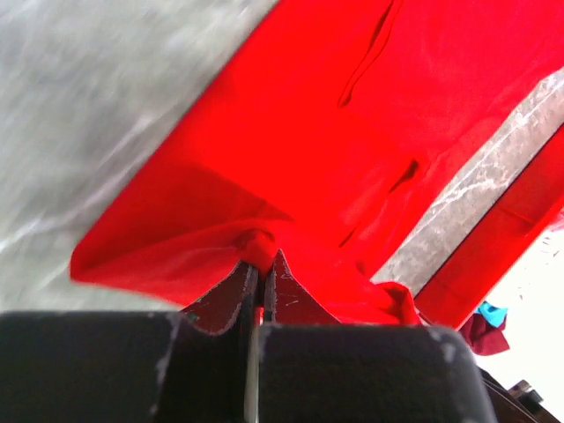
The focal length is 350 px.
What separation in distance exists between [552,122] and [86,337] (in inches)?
24.82

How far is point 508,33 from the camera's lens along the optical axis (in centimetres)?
28.4

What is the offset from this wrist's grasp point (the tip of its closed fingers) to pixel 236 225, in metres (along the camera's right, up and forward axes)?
(-0.020, 0.011, 0.052)

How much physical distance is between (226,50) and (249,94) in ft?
0.080

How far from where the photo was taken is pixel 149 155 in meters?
0.175

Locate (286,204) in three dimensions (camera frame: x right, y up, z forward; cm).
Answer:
(0.4, 0.7, 24.4)

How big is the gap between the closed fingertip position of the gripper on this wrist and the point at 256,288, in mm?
53

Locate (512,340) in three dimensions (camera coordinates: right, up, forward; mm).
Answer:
(467, -255, 686)

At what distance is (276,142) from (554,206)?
46.6 cm

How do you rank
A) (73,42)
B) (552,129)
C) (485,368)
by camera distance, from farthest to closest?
(485,368)
(552,129)
(73,42)

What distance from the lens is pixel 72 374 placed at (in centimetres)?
3.0

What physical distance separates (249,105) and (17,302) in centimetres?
15.9

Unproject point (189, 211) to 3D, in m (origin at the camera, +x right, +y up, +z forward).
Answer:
(-0.052, 0.001, 0.198)

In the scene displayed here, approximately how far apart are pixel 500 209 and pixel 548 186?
6.8cm

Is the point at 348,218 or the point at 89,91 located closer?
the point at 89,91

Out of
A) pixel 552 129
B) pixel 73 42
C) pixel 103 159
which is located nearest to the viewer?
pixel 73 42

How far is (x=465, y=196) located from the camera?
45.2cm

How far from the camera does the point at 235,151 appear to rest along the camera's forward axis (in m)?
0.196

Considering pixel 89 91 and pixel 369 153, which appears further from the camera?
pixel 369 153

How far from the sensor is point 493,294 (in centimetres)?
59.0

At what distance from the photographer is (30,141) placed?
0.466 feet

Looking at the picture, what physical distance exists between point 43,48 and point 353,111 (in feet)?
0.563

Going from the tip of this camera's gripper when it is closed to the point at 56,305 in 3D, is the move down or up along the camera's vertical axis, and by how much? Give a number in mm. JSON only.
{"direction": "down", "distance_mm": 33}

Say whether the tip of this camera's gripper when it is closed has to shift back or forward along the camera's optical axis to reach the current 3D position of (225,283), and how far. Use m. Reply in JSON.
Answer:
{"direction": "back", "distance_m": 0.049}

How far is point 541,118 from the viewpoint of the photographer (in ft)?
1.499

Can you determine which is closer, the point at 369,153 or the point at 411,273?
the point at 369,153

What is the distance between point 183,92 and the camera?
6.59 inches
